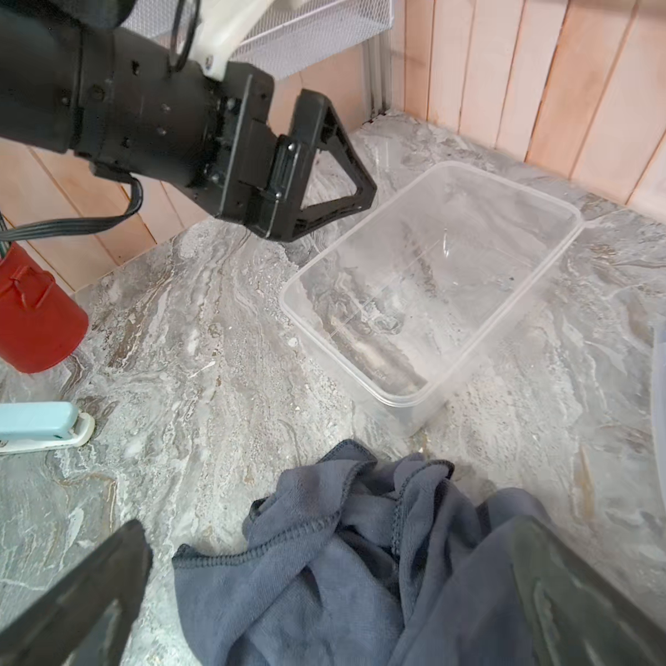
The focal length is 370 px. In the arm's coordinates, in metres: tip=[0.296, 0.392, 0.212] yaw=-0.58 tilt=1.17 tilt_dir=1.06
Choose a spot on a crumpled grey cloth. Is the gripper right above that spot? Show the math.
Crumpled grey cloth: at (341, 576)
Going straight down, the gripper lands at: (378, 607)
Offset right in the image ≈ -0.021 m
Offset up in the image ≈ 0.014 m
Image right, in the arm's axes = (cos(yaw), sin(yaw)) = (cos(-0.58), sin(-0.58)) = (0.836, -0.548)
Image up, in the arm's axes = (-sin(yaw), cos(yaw)) = (0.548, 0.836)
Move = offset right × image right + offset up × image up = -0.021 × (0.836, -0.548) + 0.014 × (0.548, 0.836) = (-0.010, 0.023) m
Goal = tip + move = (0.296, 0.392) + (-0.010, 0.023) = (0.286, 0.415) m
Length of the move = √((-0.010)² + 0.023²) = 0.025 m
Lined up (within 0.02 m)? 0.025 ≥ 0.02, so no
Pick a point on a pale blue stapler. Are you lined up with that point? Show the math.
Pale blue stapler: at (18, 421)
Going straight down, the gripper lands at: (378, 607)
Offset right in the image ≈ -0.312 m
Offset up in the image ≈ 0.129 m
Image right, in the arm's axes = (cos(yaw), sin(yaw)) = (cos(-0.58), sin(-0.58)) = (0.836, -0.548)
Image up, in the arm's axes = (-sin(yaw), cos(yaw)) = (0.548, 0.836)
Move = offset right × image right + offset up × image up = -0.312 × (0.836, -0.548) + 0.129 × (0.548, 0.836) = (-0.190, 0.279) m
Goal = tip + move = (0.296, 0.392) + (-0.190, 0.279) = (0.106, 0.671) m
Length of the move = √((-0.190)² + 0.279²) = 0.338 m
Lined up (within 0.02 m)? 0.338 ≥ 0.02, so no
